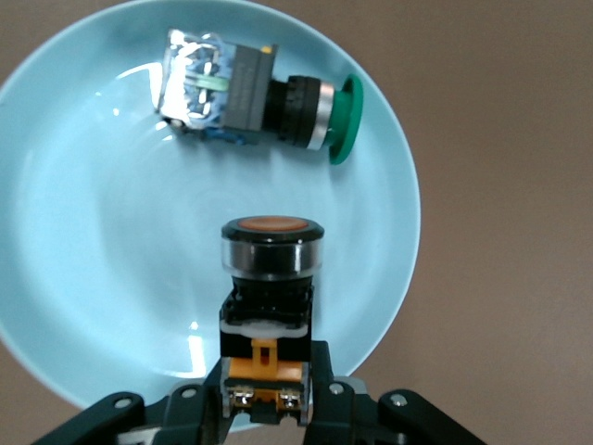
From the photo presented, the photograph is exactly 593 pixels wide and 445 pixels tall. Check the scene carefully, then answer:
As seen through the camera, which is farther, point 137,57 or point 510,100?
point 510,100

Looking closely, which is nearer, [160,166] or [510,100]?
[160,166]

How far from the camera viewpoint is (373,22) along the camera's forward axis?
0.175 metres

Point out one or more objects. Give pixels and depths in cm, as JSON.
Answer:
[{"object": "orange switch", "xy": [271, 306], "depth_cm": 11.5}]

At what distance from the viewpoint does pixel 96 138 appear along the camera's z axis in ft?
0.498

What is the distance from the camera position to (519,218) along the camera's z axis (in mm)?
200

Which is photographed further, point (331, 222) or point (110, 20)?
point (331, 222)

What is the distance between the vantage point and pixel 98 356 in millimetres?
156

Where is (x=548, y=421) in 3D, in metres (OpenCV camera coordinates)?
(0.150, 0.118, 0.216)

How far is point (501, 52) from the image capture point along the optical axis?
0.189m

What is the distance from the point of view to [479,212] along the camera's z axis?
0.638 ft

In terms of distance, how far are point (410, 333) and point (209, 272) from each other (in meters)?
0.111

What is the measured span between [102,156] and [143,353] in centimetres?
8.9

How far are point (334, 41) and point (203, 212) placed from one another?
0.338 ft

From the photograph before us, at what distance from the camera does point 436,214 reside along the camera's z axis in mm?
189

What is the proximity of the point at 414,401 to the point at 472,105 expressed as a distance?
15.3cm

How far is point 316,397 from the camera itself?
114mm

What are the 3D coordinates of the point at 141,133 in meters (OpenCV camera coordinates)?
(-0.069, -0.040, 0.155)
